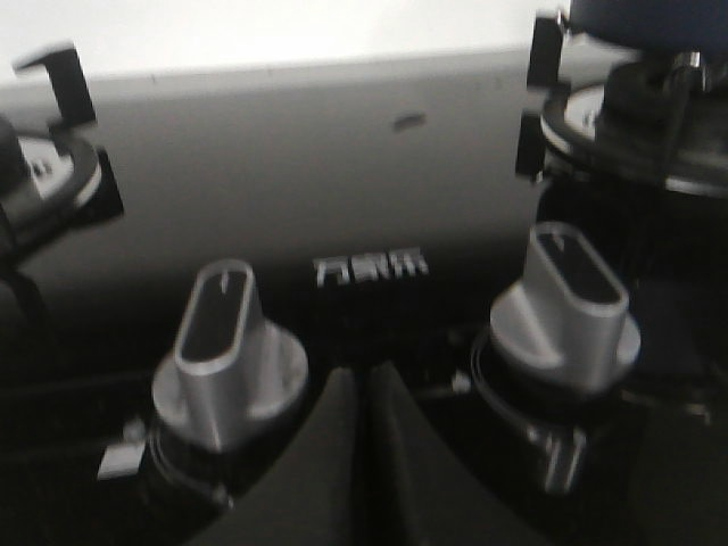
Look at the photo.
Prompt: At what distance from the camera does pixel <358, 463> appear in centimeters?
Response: 9.2 cm.

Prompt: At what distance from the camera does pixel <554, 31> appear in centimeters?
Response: 36.7 cm.

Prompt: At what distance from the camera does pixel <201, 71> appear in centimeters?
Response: 53.5 cm.

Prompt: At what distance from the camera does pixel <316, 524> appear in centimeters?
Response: 6.4 cm.

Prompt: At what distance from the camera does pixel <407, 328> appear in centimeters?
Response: 20.2 cm.

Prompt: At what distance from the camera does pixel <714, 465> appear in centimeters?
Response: 15.0 cm.

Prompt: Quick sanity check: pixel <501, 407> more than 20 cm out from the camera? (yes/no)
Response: No.

